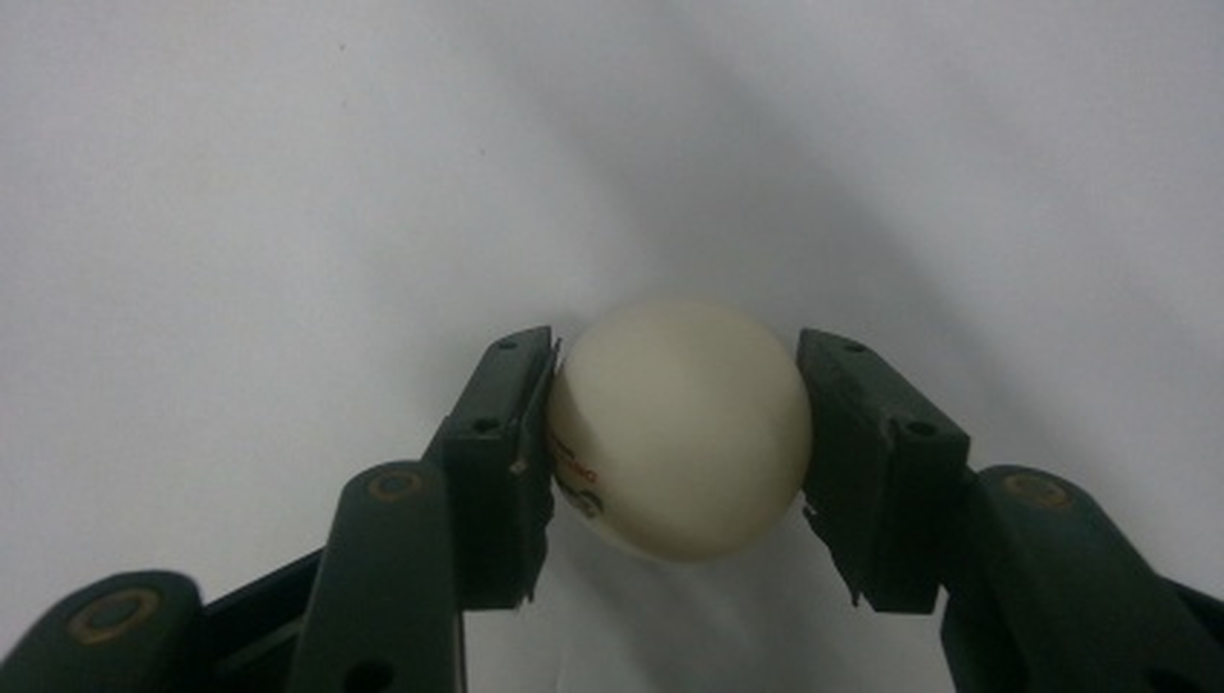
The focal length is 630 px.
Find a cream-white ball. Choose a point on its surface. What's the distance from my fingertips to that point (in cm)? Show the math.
Where the fingertips would meet: pixel (660, 382), depth ~ 11.2 cm
Cream-white ball: pixel (679, 425), depth ~ 7.2 cm
Ahead = object depth - fingertip depth = 7.2 - 11.2 = -4.0 cm
Right of the fingertips ~ -0.1 cm
Down from the fingertips ~ 0.3 cm
Straight-line distance = sqrt(ahead**2 + right**2 + down**2) = sqrt((-4.0)**2 + (-0.1)**2 + 0.3**2) = 4.0 cm
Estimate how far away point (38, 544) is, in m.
0.111
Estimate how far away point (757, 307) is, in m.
0.120
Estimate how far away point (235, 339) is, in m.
0.114
